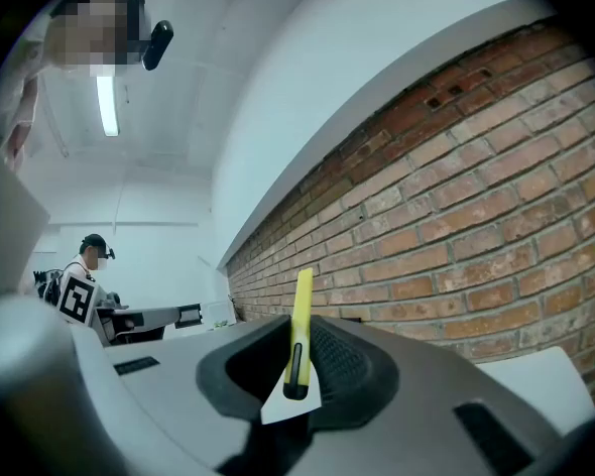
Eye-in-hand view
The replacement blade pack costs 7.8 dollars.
In this image, which is closer: the spot at [291, 254] or the knife at [301, 312]?
Answer: The knife at [301, 312]
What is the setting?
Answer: It is an indoor room with white walls and a bright ceiling light.
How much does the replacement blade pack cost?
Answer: The replacement blade pack costs 7.8 dollars.
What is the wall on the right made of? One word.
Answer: Brick
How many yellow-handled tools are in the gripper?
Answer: Just one
